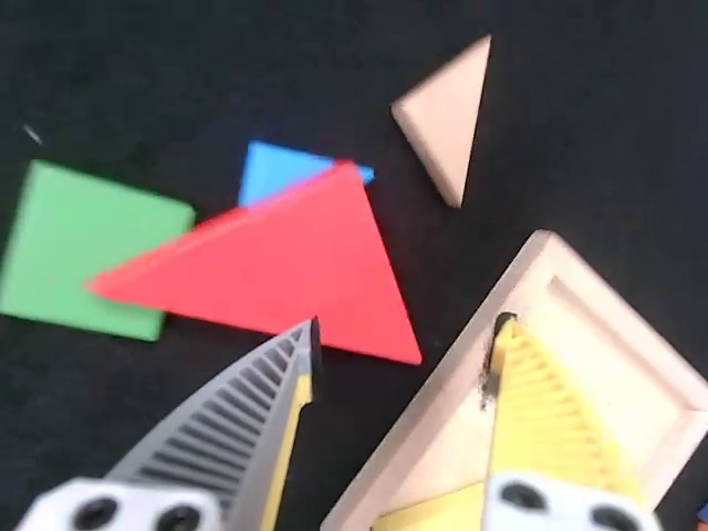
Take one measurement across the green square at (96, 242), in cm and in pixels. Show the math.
Real size ≈ 3.5 cm
Edge pixels: (72, 326), (114, 182)
Size in the image = √((114 − 72)² + (326 − 182)²) = 150 px
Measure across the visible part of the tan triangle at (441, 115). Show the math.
Real size ≈ 2.5 cm
Edge pixels: (392, 107), (476, 122)
Size in the image = √((476 − 392)² + (122 − 107)²) = 85 px
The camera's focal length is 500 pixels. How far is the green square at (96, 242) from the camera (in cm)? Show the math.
Depth = focal length × real size / size in the image = 500 × 3.5 / 150 = 11.7 cm
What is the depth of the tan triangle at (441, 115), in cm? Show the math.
Depth = focal length × real size / size in the image = 500 × 2.5 / 85 = 14.7 cm
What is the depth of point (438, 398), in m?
0.15
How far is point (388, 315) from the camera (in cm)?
14.3
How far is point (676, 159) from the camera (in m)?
0.17
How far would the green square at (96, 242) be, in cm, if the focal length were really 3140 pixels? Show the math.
Depth = focal length × real size / size in the image = 3140 × 3.5 / 150 = 73.3 cm
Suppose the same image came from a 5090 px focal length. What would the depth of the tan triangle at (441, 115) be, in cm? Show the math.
Depth = focal length × real size / size in the image = 5090 × 2.5 / 85 = 149.7 cm
